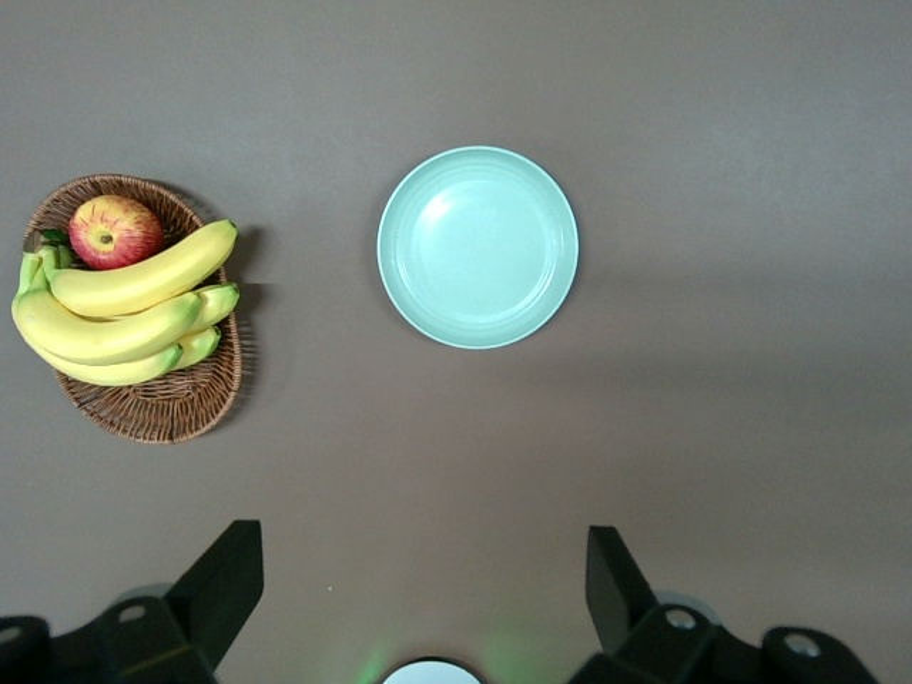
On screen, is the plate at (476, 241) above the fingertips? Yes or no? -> yes
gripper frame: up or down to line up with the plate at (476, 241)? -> up
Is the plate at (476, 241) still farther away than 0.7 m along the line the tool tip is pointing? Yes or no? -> no
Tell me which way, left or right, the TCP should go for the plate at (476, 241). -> right
